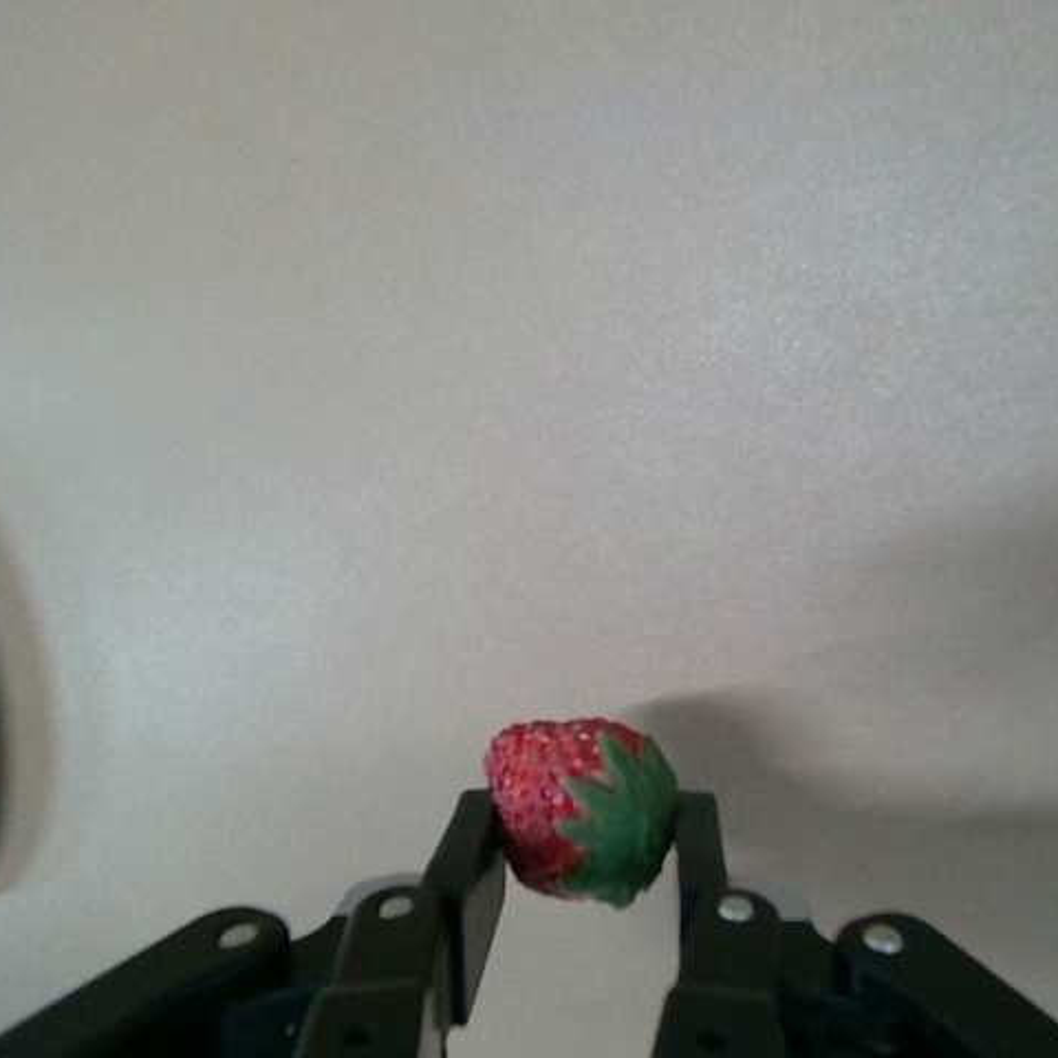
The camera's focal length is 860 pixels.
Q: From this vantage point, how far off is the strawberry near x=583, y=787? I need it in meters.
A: 0.143 m.
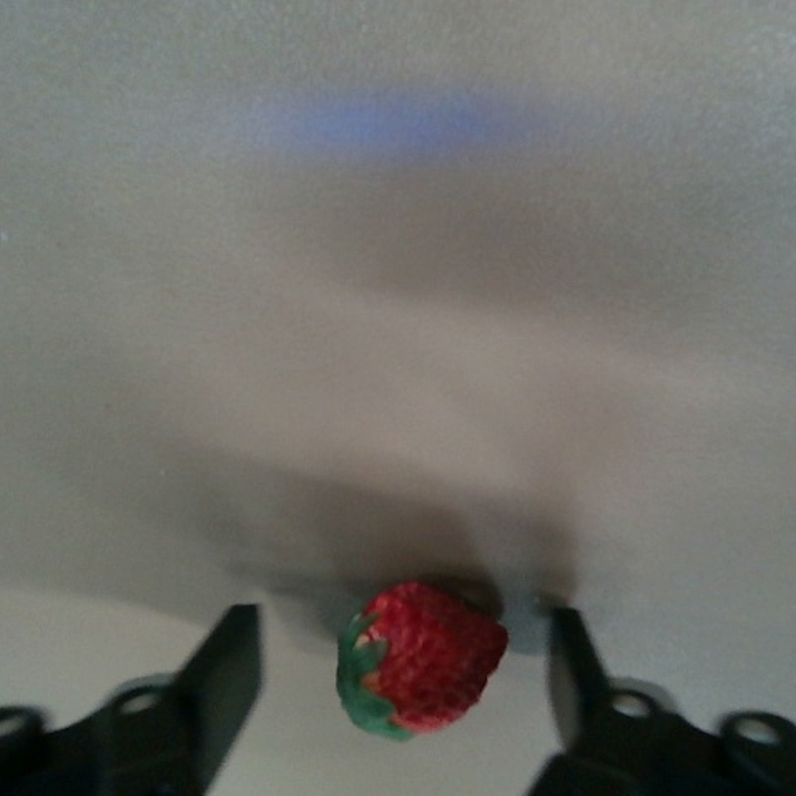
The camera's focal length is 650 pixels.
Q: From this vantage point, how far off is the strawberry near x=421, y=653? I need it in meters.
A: 0.133 m.
